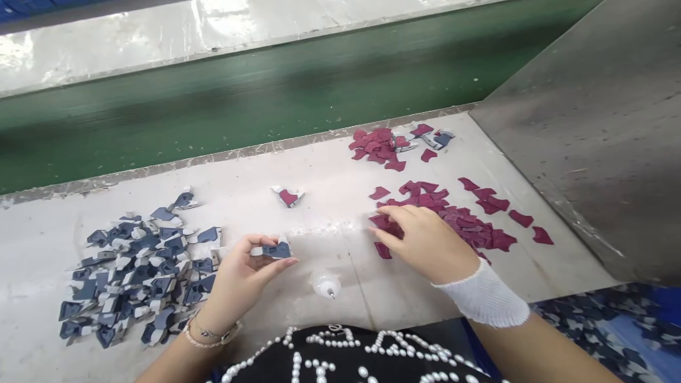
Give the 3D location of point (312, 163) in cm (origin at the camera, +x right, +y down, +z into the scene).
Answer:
(-5.4, -7.1, 38.8)

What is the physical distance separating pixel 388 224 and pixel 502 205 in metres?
0.197

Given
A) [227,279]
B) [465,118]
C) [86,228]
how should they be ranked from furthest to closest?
[465,118] → [86,228] → [227,279]

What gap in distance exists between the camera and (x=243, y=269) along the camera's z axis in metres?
0.231

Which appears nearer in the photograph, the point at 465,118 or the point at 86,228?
the point at 86,228

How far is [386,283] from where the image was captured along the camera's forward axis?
33.5 centimetres

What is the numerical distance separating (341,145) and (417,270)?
0.291m

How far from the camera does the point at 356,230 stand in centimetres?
35.5

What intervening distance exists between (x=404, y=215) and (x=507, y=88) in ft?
1.081

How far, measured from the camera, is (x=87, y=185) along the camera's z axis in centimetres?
31.0

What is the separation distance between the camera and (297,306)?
11.87 inches

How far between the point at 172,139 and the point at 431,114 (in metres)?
0.554

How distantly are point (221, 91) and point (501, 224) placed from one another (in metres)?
0.662

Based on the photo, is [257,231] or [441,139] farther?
[441,139]

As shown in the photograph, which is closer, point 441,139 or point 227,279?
point 227,279

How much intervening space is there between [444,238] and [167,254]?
393 mm

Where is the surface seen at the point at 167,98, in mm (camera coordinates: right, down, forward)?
(-420, -306, 419)

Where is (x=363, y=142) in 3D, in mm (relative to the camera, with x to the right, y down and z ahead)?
(40, -124, 413)

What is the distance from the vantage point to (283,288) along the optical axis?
30.6cm

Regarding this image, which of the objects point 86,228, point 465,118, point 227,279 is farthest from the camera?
point 465,118

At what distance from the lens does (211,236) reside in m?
0.300

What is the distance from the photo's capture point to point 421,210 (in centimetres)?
30.4

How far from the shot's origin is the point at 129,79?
429mm
